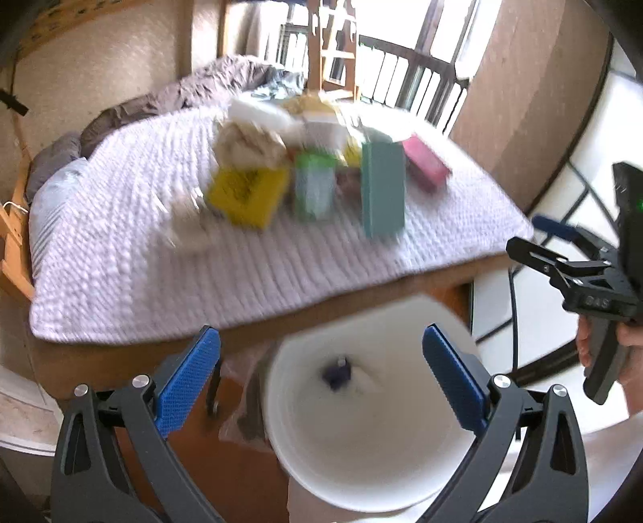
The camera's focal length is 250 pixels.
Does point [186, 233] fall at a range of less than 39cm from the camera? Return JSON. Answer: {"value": true}
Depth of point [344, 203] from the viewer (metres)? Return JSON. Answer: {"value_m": 0.243}
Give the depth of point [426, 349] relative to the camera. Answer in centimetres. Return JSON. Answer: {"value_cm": 10.1}
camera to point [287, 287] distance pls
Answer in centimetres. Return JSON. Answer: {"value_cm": 17.8}
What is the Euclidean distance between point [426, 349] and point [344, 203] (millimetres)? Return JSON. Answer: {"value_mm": 174}
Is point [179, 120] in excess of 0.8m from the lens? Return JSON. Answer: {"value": false}
